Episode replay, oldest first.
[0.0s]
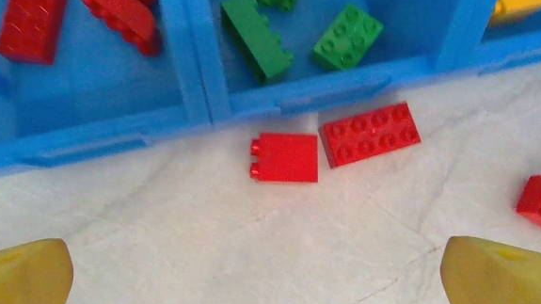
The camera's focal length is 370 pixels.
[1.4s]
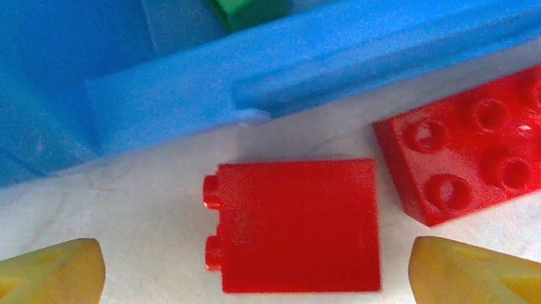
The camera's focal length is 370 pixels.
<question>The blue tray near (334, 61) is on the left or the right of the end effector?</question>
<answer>right</answer>
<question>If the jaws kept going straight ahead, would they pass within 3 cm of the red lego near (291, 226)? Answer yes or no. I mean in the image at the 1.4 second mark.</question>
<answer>Yes</answer>
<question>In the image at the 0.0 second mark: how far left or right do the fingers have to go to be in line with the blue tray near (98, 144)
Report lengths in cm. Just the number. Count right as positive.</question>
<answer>-9.2</answer>
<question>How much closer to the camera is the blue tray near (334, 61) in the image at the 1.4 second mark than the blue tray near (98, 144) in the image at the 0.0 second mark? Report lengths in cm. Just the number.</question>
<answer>15.1</answer>
